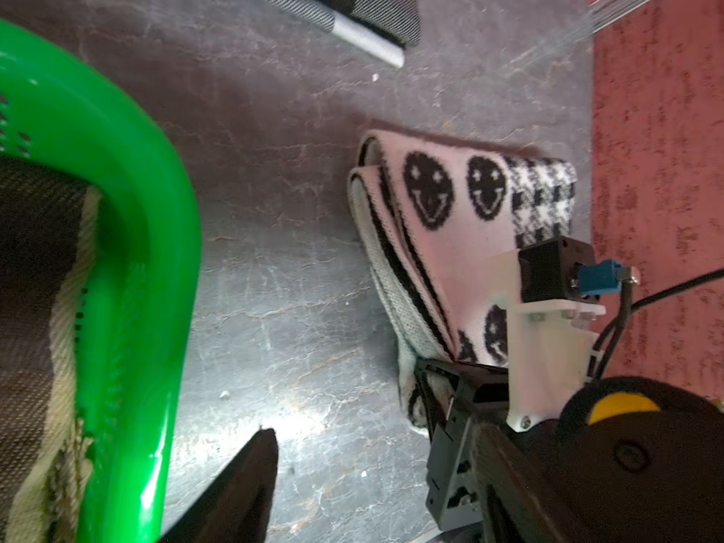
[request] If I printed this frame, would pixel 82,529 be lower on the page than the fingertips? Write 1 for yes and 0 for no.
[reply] 1.
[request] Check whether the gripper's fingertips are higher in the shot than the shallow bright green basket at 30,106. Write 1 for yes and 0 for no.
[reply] 0.
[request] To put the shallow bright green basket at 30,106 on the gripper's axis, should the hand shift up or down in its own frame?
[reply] The gripper should go up.
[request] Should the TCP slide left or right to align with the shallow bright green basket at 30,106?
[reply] I'm going with left.
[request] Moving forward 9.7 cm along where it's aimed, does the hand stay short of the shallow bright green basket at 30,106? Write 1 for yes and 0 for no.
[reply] 0
